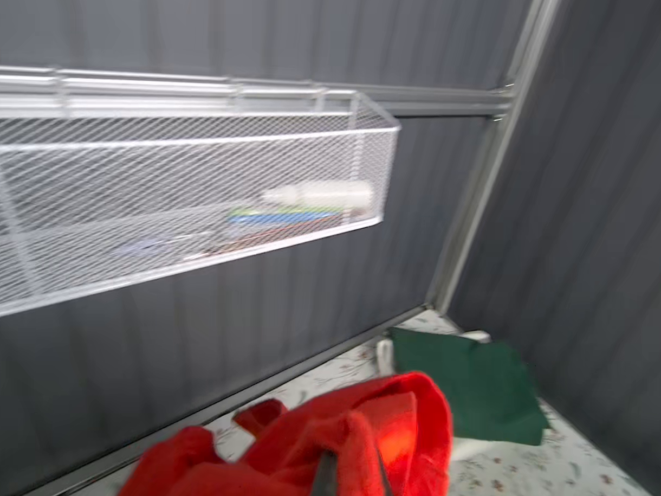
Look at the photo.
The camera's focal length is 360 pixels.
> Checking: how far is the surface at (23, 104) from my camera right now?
The range from the camera to the surface at (23, 104) is 0.287 meters.
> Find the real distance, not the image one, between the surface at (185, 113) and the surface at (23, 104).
The surface at (23, 104) lies at a distance from the surface at (185, 113) of about 0.115 meters.
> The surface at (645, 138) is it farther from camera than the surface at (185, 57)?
yes
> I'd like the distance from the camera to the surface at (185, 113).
In this image, the depth of the surface at (185, 113) is roughly 0.349 meters.
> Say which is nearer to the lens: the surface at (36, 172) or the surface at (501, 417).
Of the surface at (36, 172) and the surface at (501, 417), the one in front from the camera's view is the surface at (36, 172).
